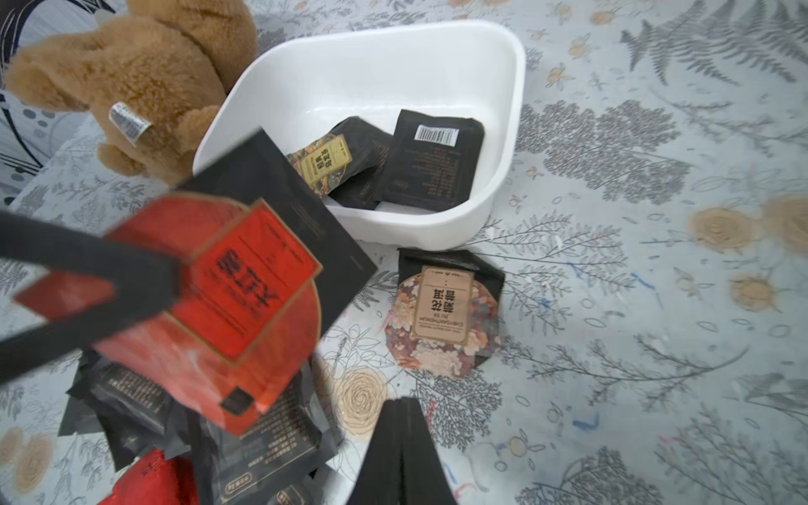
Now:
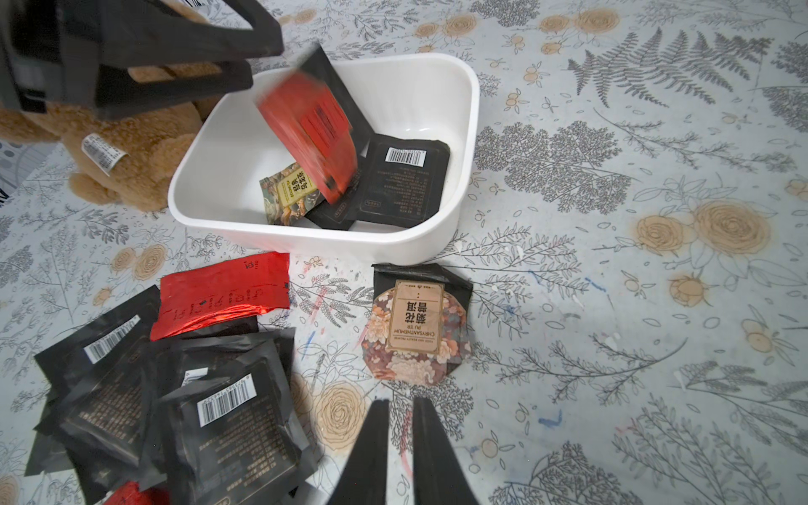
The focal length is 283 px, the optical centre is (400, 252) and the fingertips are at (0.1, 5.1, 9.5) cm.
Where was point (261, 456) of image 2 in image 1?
[282, 435]
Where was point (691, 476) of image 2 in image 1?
[745, 496]
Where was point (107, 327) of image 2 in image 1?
[134, 299]
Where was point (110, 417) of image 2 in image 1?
[137, 386]
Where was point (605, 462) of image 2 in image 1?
[646, 473]
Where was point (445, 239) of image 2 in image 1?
[477, 225]
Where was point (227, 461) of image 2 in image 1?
[248, 438]
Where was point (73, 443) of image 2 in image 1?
[103, 408]
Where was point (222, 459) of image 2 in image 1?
[244, 436]
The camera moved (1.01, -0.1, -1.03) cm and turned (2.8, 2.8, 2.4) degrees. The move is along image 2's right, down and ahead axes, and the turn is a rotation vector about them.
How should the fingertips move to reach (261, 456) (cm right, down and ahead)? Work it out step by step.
In image 1: (282, 435)
Lens distortion: small
With the camera's turn undone = (282, 435) rotated by (-2.8, -2.8, -2.4) degrees = (270, 465)
Disparity in x = 270 − 261 = 9 px, too small to triangulate
Depth ≈ 17.8 cm
Right of the camera ≈ -8.7 cm
Down from the camera ≈ 11.9 cm
From the fingertips = (right, down, depth) − fingertips = (-8.7, 11.9, 17.8) − (0.1, 5.1, 9.5) = (-8.8, 6.8, 8.3) cm
If I closed now, would that point be between the fingertips? no
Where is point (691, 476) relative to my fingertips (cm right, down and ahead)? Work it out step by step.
In image 1: (745, 496)
Lens distortion: small
With the camera's turn undone = (745, 496) rotated by (-2.8, -2.8, -2.4) degrees = (736, 491)
Disparity in x = 736 − 691 = 45 px
Pixels from centre = 736 − 400 = 336 px
Depth = (focal length × move right − pixels from centre × move ahead) / disparity = (283 × 1.01 − 336 × (-1.03)) / 45 = (285.83 − (-346.08)) / 45 = 631.91 / 45 = 14.0 cm
Right of the camera ≈ 14.4 cm
Down from the camera ≈ 10.3 cm
From the fingertips = (right, down, depth) − fingertips = (14.4, 10.3, 14.0) − (0.1, 5.1, 9.5) = (14.3, 5.2, 4.5) cm
If I closed now, would that point be between the fingertips? no
